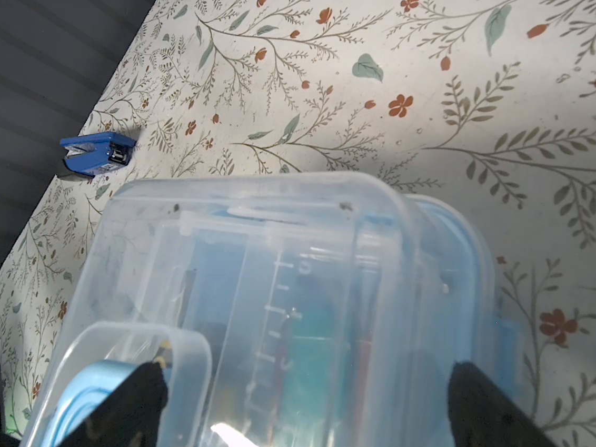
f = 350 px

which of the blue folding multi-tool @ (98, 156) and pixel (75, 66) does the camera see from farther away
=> pixel (75, 66)
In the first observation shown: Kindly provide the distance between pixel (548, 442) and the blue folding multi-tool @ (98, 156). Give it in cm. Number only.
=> 48.6
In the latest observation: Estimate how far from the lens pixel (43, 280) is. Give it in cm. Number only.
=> 48.3
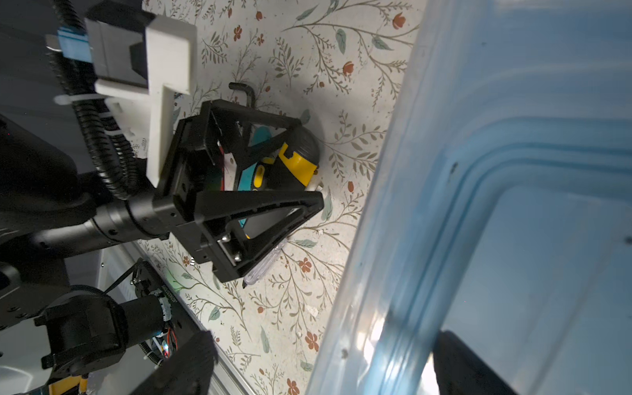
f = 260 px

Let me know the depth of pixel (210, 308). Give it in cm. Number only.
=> 38.1
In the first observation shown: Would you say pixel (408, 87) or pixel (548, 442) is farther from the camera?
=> pixel (408, 87)
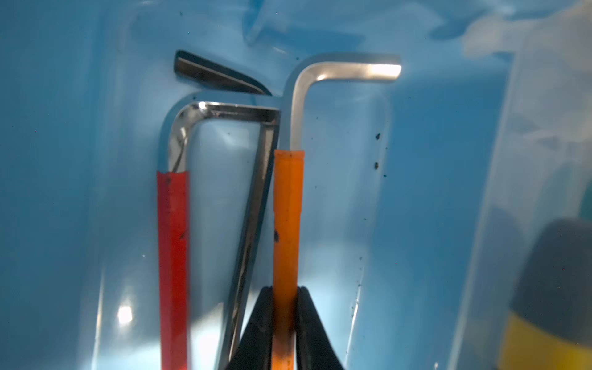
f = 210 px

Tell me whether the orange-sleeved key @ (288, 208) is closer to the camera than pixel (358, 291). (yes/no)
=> Yes
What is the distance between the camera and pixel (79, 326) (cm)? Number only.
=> 8.1
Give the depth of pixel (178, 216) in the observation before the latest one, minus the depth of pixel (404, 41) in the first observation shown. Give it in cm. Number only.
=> -7.3
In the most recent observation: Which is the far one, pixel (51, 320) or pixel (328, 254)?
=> pixel (328, 254)
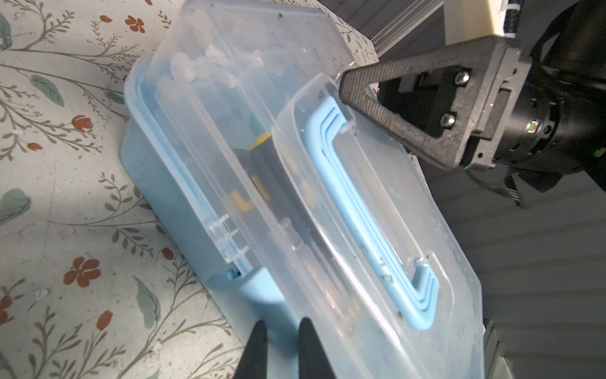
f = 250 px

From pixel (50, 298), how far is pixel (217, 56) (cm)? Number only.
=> 14.9
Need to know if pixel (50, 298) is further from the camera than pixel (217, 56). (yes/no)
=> Yes
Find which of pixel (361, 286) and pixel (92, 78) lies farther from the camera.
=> pixel (92, 78)
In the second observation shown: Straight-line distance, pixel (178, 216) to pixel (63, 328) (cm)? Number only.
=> 30.0
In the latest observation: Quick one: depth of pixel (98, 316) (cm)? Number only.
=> 13.6
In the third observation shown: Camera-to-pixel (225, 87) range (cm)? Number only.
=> 9.0
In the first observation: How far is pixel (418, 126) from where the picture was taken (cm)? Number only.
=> 21.7
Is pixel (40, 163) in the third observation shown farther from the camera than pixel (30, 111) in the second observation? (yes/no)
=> No
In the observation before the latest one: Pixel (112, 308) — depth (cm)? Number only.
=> 8.5
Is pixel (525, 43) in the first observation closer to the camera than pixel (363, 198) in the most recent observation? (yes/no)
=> No
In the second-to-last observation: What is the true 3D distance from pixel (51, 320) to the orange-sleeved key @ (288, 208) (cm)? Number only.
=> 9.8
